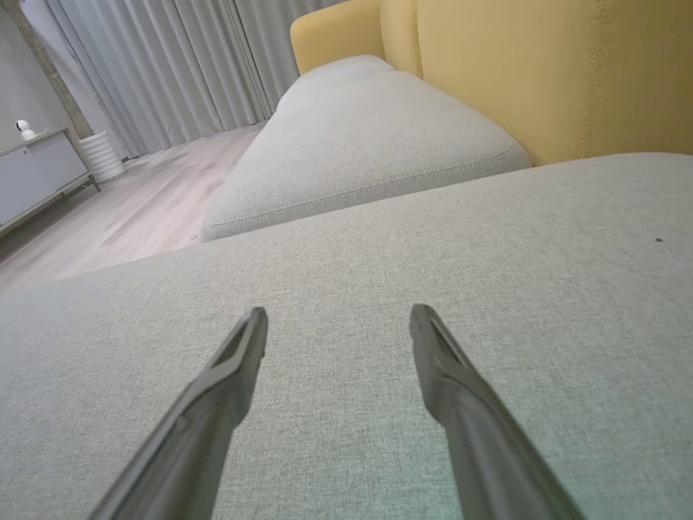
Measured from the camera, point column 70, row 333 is 11.6 inches away.
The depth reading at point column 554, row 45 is 19.6 inches.
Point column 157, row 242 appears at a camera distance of 60.2 inches.
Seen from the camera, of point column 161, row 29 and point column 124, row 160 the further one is point column 124, row 160.
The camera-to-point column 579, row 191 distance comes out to 12.3 inches.
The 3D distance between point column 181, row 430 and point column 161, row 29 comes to 158.9 inches.
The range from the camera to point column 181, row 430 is 2.6 inches.
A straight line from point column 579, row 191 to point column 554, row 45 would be 12.0 inches long.
